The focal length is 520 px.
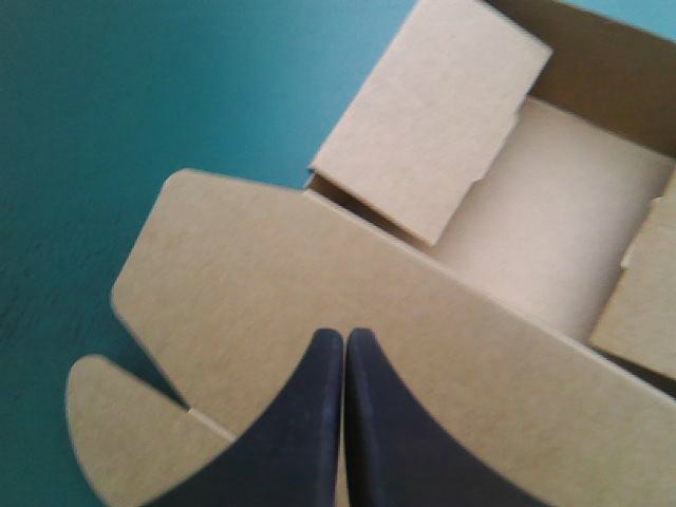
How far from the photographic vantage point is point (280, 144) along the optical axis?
482 millimetres

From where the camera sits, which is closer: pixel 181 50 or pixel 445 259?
pixel 445 259

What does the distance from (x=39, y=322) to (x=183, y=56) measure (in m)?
0.287

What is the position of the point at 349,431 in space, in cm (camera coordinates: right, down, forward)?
(0.2, 3.9, 10.1)

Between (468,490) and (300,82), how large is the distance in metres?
0.475

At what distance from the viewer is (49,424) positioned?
421mm

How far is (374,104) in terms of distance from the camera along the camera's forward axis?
0.331 metres

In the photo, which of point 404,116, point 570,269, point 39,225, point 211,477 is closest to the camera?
point 211,477

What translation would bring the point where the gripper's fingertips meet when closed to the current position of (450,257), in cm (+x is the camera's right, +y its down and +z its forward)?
(9.1, -0.9, 29.9)

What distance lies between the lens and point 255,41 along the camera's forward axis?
1.734 ft

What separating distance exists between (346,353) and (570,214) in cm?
36.5

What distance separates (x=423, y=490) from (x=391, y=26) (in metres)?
0.505

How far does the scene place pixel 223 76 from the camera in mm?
519

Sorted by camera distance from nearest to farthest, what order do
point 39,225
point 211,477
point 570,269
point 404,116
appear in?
point 211,477, point 404,116, point 570,269, point 39,225

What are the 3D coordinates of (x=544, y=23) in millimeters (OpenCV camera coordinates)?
(149, -147, 377)

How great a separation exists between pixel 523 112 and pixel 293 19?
246 mm

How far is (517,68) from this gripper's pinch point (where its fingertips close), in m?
0.302

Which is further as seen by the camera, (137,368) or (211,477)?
(137,368)

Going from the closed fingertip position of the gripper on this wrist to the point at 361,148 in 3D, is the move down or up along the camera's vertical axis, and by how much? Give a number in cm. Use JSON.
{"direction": "up", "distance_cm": 8.2}

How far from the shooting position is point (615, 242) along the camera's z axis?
0.409m

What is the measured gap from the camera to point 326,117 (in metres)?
0.485

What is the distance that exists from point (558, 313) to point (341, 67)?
29.3cm

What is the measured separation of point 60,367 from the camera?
437 mm

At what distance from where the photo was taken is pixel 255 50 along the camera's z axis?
0.525 m

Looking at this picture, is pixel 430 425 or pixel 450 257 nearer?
pixel 430 425

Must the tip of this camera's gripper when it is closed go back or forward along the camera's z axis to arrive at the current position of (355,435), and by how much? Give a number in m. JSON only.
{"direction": "back", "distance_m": 0.033}

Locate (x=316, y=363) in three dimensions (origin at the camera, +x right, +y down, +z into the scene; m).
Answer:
(-0.004, 0.026, 0.099)
